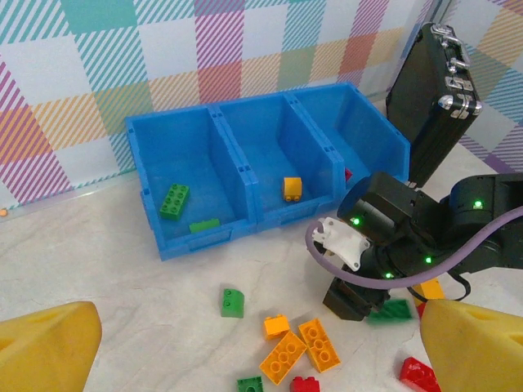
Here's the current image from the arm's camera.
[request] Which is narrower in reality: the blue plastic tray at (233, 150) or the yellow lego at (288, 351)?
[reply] the yellow lego
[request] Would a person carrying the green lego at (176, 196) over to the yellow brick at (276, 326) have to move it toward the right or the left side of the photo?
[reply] right
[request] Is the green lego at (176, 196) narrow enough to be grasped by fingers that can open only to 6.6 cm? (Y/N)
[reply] Y
